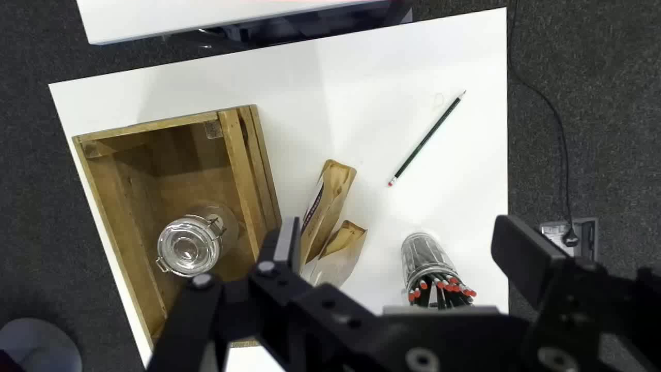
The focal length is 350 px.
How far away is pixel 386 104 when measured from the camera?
1.839 feet

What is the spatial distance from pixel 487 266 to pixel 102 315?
1766 mm

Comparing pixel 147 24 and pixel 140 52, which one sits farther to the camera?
pixel 140 52

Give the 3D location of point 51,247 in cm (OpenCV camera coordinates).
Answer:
(-123.3, 27.8, 159.6)

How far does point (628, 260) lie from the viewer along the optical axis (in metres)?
1.345

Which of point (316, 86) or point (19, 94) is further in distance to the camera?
point (19, 94)

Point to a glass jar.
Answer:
(188, 247)

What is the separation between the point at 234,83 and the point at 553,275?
54.9cm

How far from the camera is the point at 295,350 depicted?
9.7 centimetres

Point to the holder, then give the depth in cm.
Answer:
[423,252], 53.8 cm

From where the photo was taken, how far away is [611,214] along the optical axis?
1.305 m

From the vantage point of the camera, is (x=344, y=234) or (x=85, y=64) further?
(x=85, y=64)

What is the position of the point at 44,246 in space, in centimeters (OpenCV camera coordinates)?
(-126.9, 27.4, 159.8)

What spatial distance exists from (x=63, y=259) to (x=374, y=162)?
167.3 cm

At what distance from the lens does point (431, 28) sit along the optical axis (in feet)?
1.722

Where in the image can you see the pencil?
(427,138)

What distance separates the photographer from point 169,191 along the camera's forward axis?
63.8 centimetres

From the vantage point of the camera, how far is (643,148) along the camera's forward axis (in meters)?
1.230

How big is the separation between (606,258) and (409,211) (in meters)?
1.219

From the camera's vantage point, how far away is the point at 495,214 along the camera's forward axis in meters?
0.593
